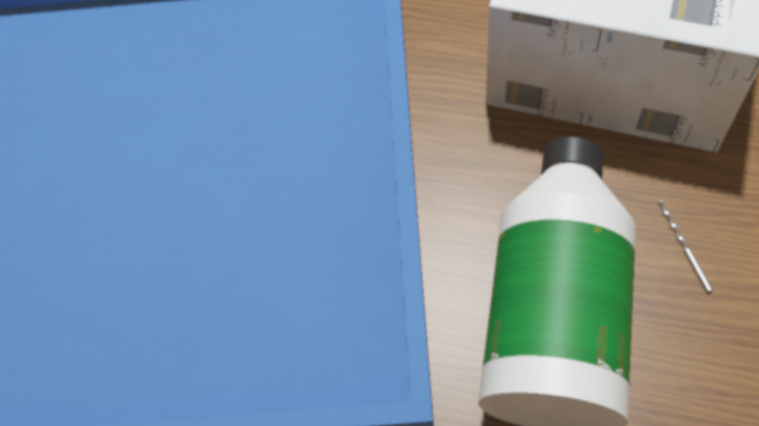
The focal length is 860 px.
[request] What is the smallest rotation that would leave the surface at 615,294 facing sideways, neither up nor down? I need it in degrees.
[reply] 47
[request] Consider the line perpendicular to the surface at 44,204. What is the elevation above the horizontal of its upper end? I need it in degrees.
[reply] 90
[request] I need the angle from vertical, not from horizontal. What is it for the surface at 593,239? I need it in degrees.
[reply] 72
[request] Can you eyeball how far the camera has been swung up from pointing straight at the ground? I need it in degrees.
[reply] 27
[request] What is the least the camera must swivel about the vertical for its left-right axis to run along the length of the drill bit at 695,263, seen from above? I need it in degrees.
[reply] 72
